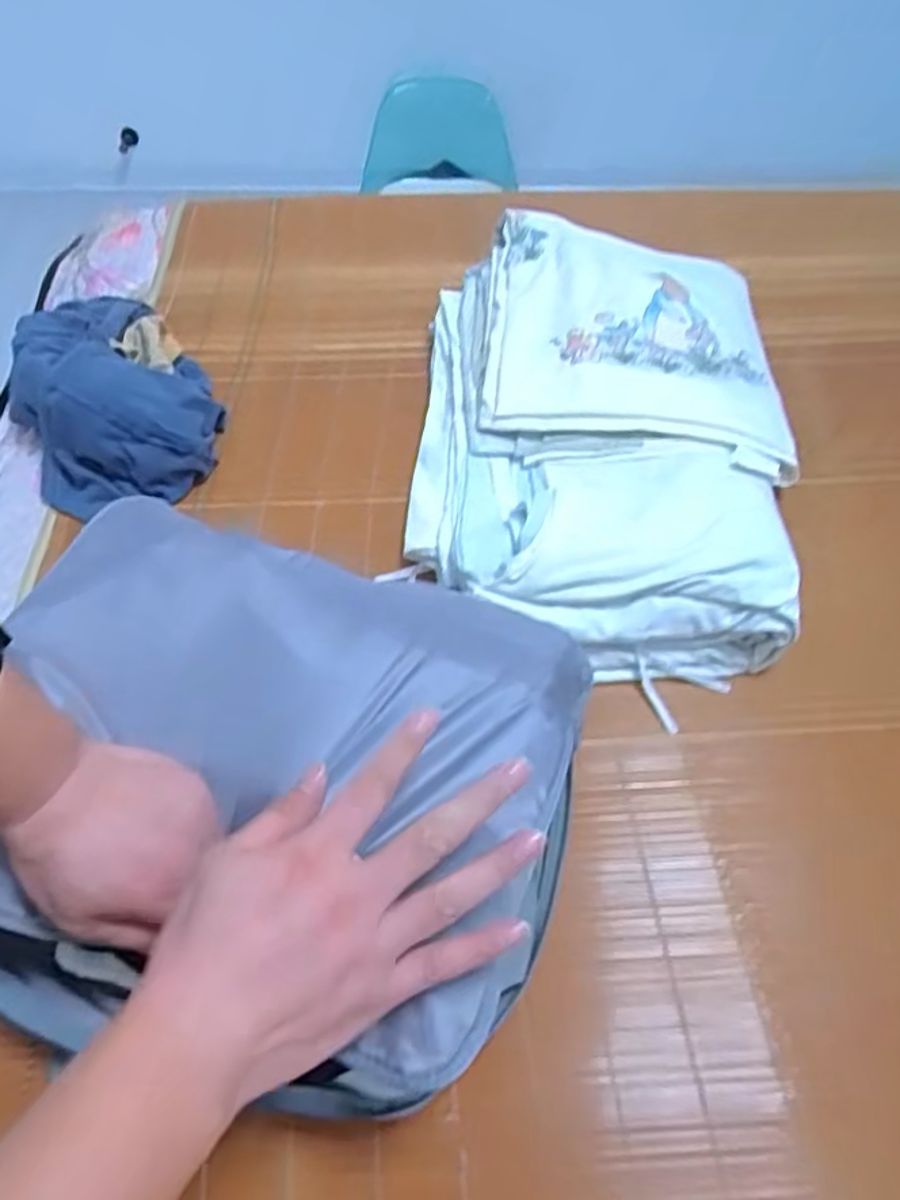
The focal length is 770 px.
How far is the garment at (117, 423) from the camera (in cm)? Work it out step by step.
Endpoints: (88, 298), (88, 520)
Actual size ~ 22.4 cm
Size in the image = 520 - 298 = 222 px
Distance = focal length * actual size / size in the image = 770 * 22.4 / 222 = 77.7 cm
